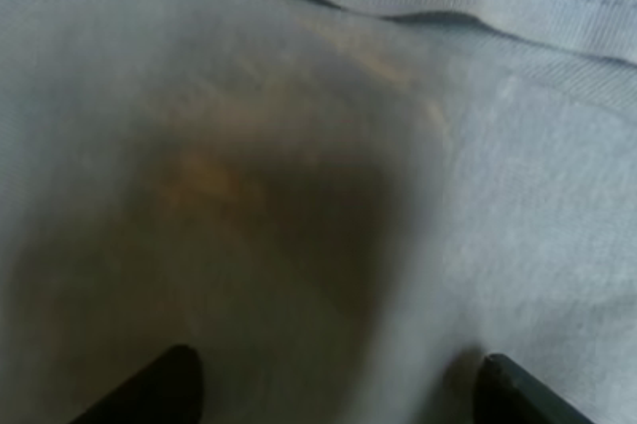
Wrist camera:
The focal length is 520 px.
the grey garment at pixel <161, 157> separation from fingertips (cm) = 5.1
